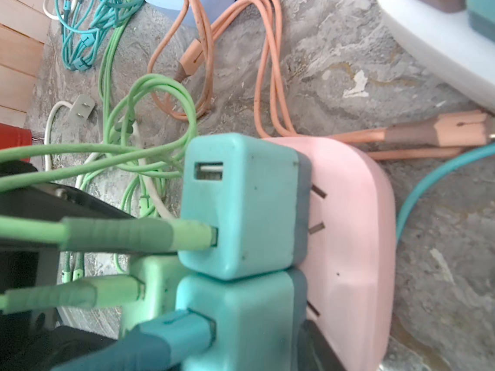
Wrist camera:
### Moving the mint green plug at (156,278) toward the pink power strip at (352,234): is that a move to the left or to the right in this view?
right

### To reach the pink power strip at (352,234), which vertical direction in the picture must the teal plug at (240,346) travel?
up

### With the mint green plug at (156,278) as the reference, is the teal plug at (240,346) to its left or right in the image?
right

### As seen in this image, should the gripper go down or up to line up with the mint green plug at (156,278)?
up

